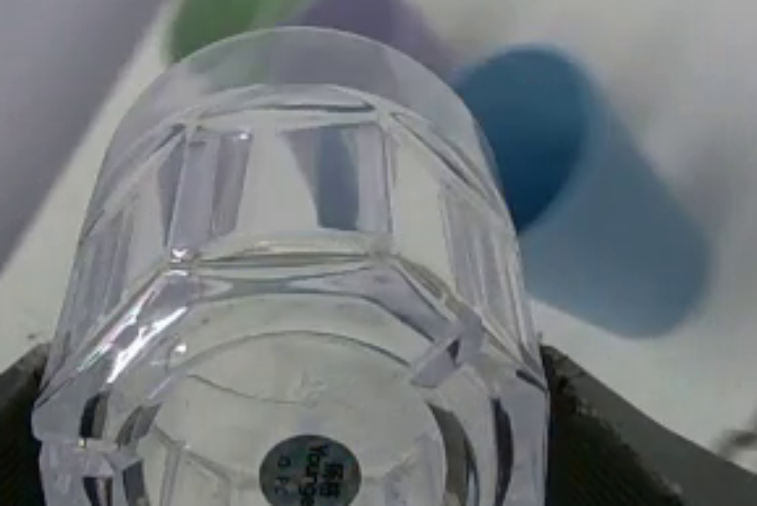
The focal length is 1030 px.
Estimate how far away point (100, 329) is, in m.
0.119
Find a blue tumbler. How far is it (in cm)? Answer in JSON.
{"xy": [611, 245], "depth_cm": 36.8}
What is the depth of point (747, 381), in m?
0.406
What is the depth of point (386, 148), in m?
0.140
